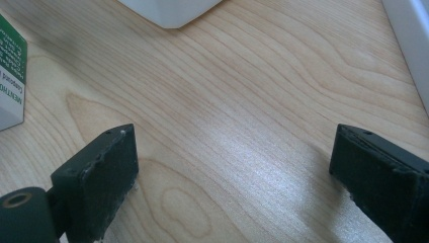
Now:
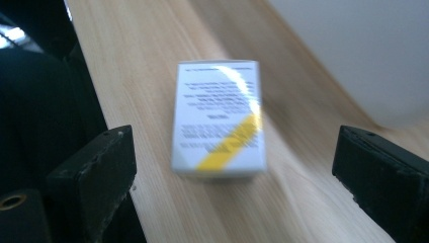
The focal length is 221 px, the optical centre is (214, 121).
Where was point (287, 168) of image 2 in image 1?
[70, 96]
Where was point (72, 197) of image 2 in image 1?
on the gripper
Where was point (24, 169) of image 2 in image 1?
out of view
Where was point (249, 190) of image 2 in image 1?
[18, 133]
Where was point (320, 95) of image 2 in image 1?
[110, 22]
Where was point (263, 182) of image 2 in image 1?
[38, 119]
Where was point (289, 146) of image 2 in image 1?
[74, 74]
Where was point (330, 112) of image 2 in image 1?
[121, 33]
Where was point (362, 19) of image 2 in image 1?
out of view
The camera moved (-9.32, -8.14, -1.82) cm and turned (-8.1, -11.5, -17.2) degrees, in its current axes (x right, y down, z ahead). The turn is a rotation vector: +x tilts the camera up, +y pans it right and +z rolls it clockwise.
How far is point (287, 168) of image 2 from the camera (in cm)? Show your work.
Match in image 1: (70, 96)
Lens distortion: small
With the camera's turn undone = (70, 96) rotated by (8.1, 11.5, 17.2) degrees = (139, 35)
Parallax in x = 139 - 287 = -148 px
Pixels from centre = 139 - 214 = -75 px
Depth = (focal length * move right - pixels from centre * move ahead) / parallax = (221 * (-9.32) - (-75) * (-1.82)) / (-148) = (-2059.72 - 136.5) / (-148) = -2196.22 / (-148) = 14.8 cm
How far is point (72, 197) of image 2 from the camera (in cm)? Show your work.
Match in image 1: it moves with the camera, so can't triangulate
Estimated depth ≈ 5.5 cm
